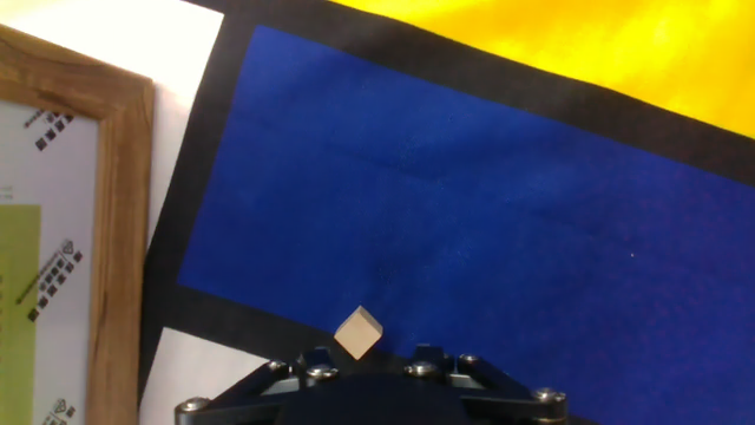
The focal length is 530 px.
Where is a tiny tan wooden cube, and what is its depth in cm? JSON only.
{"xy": [360, 331], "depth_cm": 29.6}
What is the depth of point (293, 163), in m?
0.314
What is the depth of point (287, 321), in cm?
31.5
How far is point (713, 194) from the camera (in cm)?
31.2
